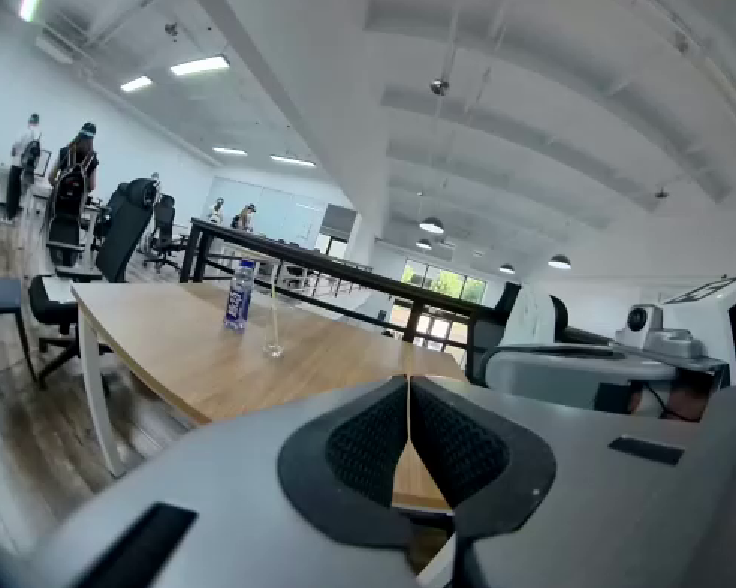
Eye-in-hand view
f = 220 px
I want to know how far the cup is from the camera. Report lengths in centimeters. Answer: It's 61.8 cm away.
